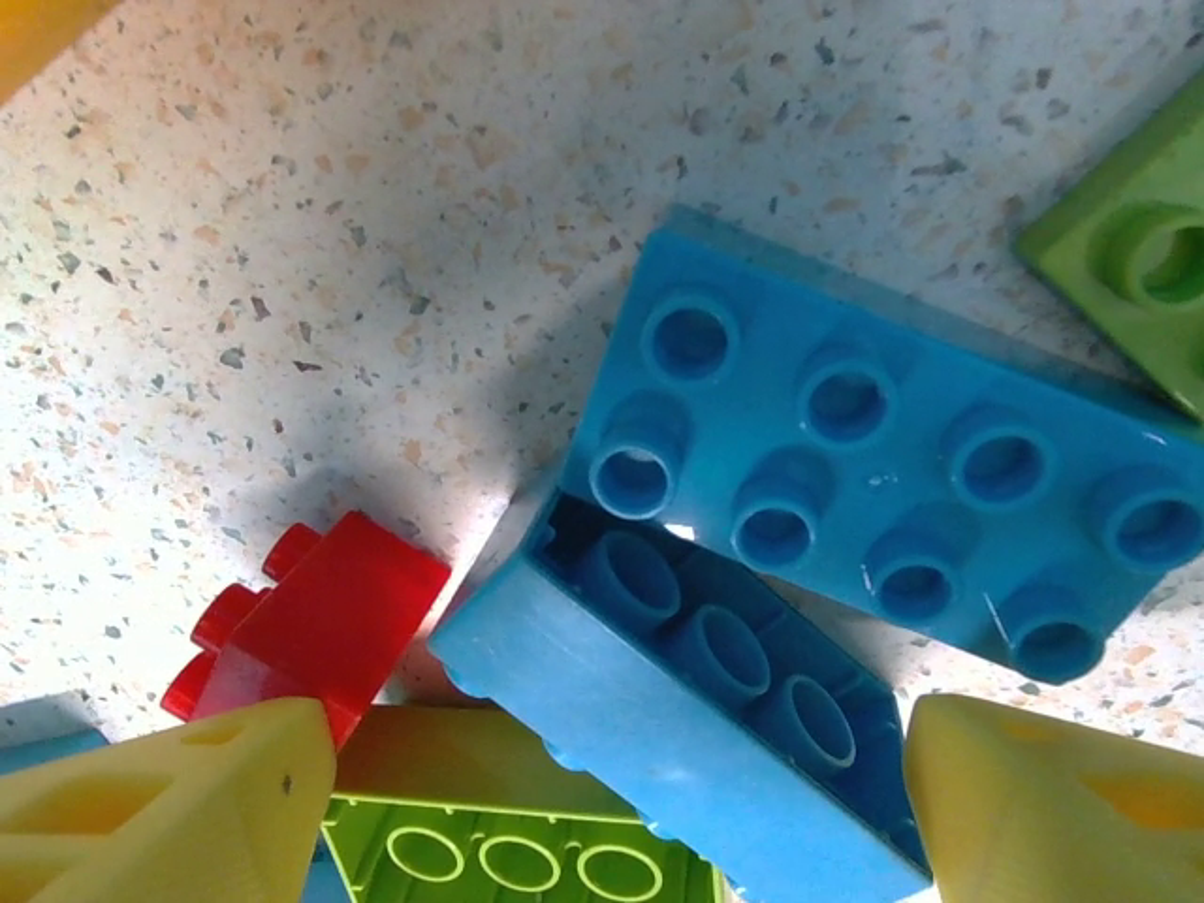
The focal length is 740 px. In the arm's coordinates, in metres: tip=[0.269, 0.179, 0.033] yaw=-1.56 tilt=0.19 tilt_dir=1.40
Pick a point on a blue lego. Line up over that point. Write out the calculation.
Blue lego: pixel (666, 678)
Going straight down, the gripper lands at: (615, 732)
Offset right in the image: about 0.007 m
Offset up in the image: about 0.015 m
Image right, in the arm's axes = (cos(yaw), sin(yaw)) = (cos(-1.56), sin(-1.56)) = (0.011, -1.000)
Image up, in the arm's axes = (-sin(yaw), cos(yaw)) = (1.000, 0.011)
Move = offset right * image right + offset up * image up = 0.007 * (0.011, -1.000) + 0.015 * (1.000, 0.011) = (0.015, -0.007) m
New position = tip + move = (0.269, 0.179) + (0.015, -0.007) = (0.284, 0.172) m
Distance to move = sqrt(0.015^2 + (-0.007)^2) = 0.017 m
Lined up already (within 0.02 m)? 0.017 < 0.02, so yes
